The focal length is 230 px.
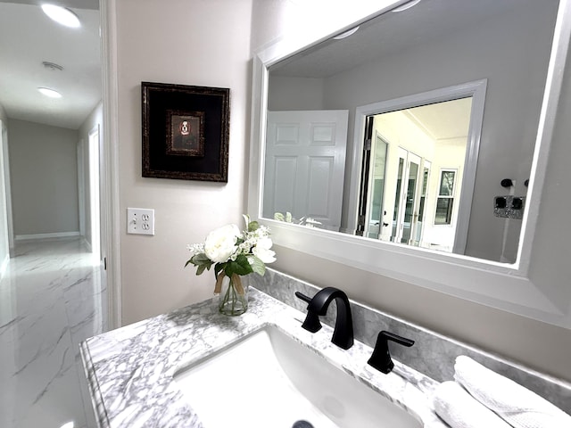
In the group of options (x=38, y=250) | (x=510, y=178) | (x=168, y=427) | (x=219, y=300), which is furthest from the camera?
(x=38, y=250)

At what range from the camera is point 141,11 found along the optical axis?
0.91 m

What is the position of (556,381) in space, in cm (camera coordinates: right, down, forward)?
(48, 30, 41)

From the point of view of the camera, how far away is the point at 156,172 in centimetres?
97

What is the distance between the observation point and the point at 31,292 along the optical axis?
250cm

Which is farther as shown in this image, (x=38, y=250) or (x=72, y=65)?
(x=38, y=250)

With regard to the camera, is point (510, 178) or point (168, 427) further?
point (510, 178)

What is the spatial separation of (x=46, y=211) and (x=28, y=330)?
13.8 feet

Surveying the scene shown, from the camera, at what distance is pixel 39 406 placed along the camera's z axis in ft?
4.19

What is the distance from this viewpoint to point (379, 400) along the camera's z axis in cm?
50

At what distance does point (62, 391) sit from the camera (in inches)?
54.2

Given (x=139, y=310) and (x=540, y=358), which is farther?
(x=139, y=310)

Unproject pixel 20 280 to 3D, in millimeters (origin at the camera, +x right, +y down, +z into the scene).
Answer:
(-3246, 816, 2799)

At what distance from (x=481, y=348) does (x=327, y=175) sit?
0.62 meters

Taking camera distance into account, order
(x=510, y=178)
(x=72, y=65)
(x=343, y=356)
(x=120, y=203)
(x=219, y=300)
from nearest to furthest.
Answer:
(x=510, y=178) < (x=343, y=356) < (x=219, y=300) < (x=120, y=203) < (x=72, y=65)

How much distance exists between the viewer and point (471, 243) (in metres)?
0.52

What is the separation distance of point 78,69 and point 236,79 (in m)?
2.54

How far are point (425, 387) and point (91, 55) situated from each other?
127 inches

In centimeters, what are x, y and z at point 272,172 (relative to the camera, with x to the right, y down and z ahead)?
(-6, -18, 98)

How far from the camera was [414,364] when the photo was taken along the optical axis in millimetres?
556

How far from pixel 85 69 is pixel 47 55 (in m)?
0.28

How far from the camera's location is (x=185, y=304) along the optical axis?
1.08 metres

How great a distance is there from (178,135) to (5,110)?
5.24 metres
